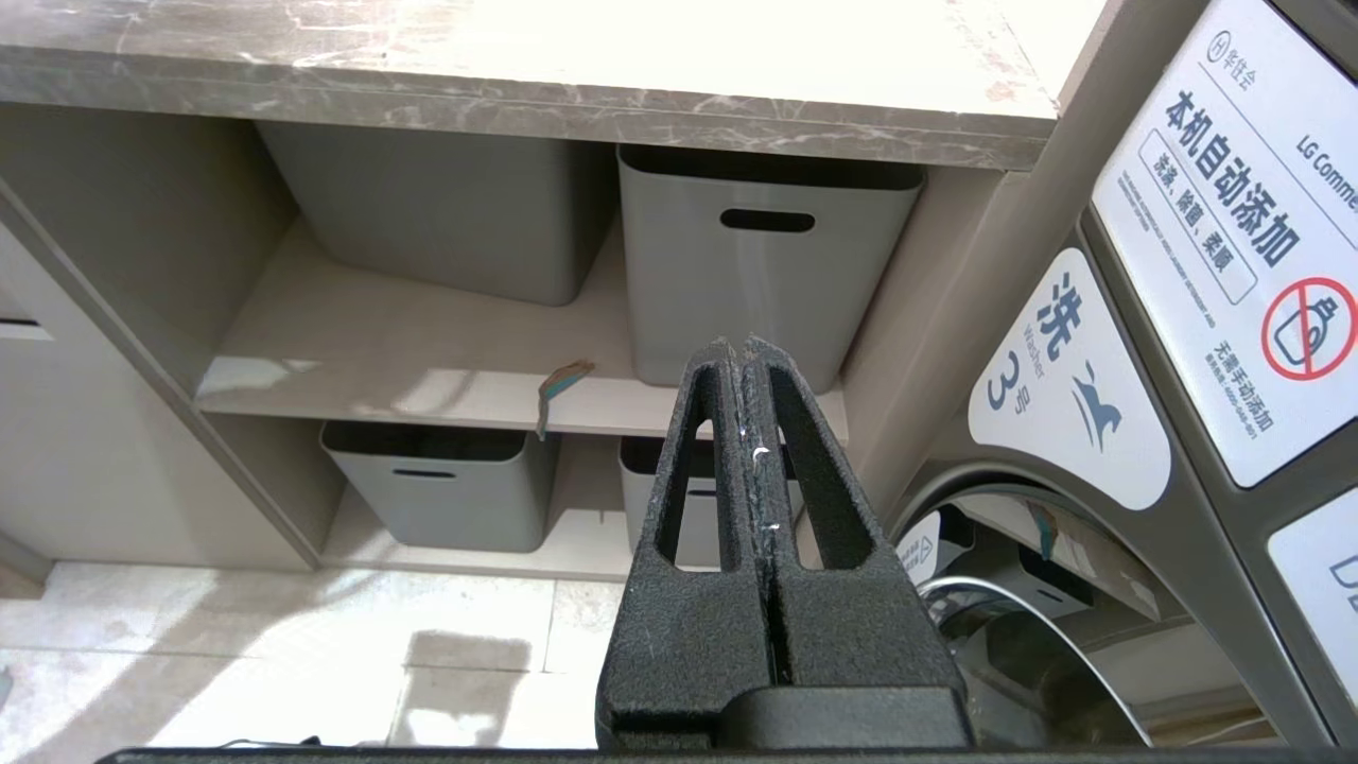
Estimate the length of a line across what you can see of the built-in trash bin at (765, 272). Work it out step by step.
Physical span ≈ 23.0 cm
Edge pixels: (626, 263), (877, 280)
Span in the image = √((877 - 626)² + (280 - 263)²) = 252 px
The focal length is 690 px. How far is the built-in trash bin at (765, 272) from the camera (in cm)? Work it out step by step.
Depth = focal length × physical span / span in the image = 690 × 23.0 / 252 = 63.0 cm
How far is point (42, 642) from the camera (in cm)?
100.0
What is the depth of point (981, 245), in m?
0.47
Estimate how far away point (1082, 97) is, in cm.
38.7
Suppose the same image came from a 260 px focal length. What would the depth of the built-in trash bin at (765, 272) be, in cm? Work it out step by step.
Depth = focal length × physical span / span in the image = 260 × 23.0 / 252 = 23.7 cm
